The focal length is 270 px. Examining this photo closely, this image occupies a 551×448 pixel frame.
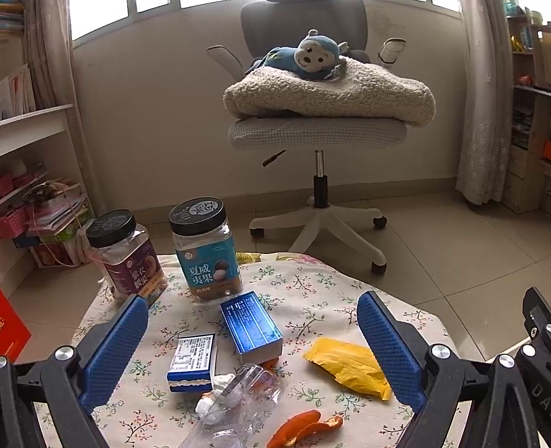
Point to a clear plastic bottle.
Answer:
(228, 423)

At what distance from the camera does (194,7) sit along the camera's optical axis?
2.904ft

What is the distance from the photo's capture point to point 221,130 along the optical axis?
1.17 m

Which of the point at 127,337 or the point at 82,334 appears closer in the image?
the point at 127,337

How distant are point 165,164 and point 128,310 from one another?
1.25 meters

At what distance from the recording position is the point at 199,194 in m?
1.30

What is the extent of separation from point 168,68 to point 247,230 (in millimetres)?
835

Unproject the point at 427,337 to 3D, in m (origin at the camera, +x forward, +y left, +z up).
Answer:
(0.331, -0.231, -0.167)

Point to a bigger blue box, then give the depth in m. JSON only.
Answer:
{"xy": [252, 325], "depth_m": 0.336}

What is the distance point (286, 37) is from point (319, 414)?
1.13 metres

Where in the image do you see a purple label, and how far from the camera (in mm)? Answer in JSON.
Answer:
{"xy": [133, 260], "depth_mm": 398}

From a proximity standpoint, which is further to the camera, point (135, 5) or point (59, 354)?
point (135, 5)

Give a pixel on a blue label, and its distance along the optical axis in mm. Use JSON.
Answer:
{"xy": [208, 257], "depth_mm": 410}

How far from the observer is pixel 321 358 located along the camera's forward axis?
0.32 meters

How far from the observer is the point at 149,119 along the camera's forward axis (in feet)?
3.59

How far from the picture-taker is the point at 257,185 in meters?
1.31

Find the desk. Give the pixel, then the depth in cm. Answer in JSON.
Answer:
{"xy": [328, 292], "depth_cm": 46.0}

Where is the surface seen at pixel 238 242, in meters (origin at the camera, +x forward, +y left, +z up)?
(1.120, 0.155, -0.077)

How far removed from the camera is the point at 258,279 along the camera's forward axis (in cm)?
49.1

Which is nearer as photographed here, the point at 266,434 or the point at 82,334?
the point at 266,434

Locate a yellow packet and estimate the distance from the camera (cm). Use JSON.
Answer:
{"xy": [348, 366], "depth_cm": 29.9}

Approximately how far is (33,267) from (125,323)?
5.113 ft

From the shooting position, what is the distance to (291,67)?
64.1 cm
